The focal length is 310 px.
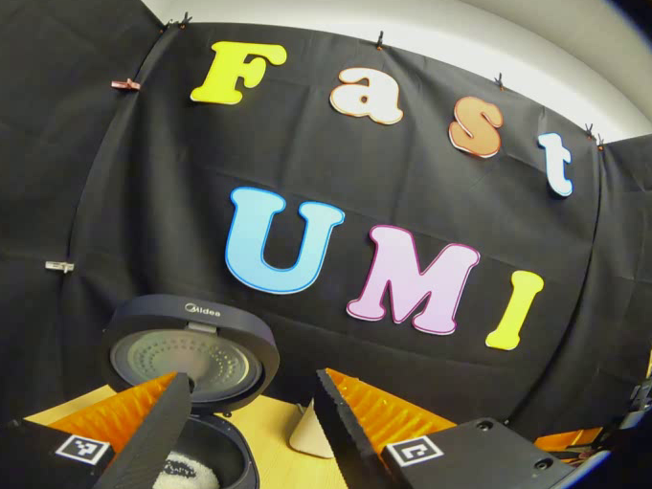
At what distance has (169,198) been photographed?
2.805 feet

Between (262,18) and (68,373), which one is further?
(262,18)

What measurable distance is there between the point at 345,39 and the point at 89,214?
3.814ft

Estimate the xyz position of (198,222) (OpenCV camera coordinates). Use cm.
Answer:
(-38.2, -7.6, 86.4)

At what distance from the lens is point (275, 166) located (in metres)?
0.880

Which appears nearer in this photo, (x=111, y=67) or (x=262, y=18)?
(x=111, y=67)

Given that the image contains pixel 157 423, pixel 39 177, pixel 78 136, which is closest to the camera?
pixel 157 423

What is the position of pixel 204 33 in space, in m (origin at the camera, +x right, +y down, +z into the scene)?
(-0.438, -1.005, 0.910)

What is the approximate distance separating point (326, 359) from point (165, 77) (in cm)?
126.2

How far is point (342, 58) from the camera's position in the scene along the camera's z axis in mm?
902

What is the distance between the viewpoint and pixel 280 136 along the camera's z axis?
885 mm

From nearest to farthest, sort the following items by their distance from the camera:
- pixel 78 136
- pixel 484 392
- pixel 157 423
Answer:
pixel 157 423 → pixel 78 136 → pixel 484 392

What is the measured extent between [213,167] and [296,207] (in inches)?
11.72

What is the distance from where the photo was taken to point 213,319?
11.76 inches

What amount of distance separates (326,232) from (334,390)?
750 mm

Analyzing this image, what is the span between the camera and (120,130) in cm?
84.1

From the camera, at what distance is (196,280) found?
2.774 feet

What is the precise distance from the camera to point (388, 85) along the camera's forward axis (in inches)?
35.08

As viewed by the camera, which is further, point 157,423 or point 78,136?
point 78,136

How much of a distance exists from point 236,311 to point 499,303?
2.834 feet

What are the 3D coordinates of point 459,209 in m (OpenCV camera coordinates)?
(0.412, -0.117, 0.873)

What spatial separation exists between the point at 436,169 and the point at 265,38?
827 millimetres

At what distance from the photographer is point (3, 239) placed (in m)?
0.486
